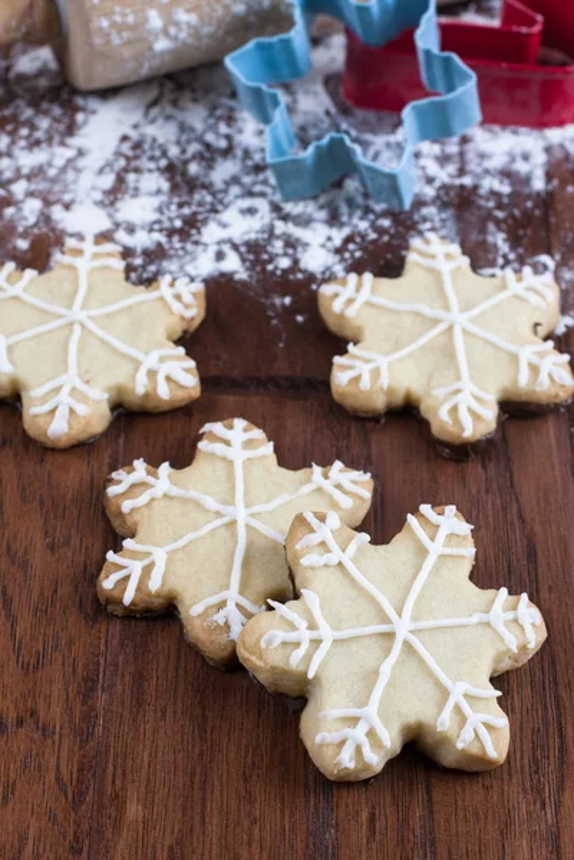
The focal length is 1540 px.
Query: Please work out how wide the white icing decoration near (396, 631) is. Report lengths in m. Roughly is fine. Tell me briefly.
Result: About 0.07 m across.
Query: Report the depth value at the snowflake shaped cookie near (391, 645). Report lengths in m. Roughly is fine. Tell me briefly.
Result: 0.39 m from the camera.
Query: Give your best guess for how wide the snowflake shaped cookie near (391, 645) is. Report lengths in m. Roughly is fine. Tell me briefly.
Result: My estimate is 0.07 m.
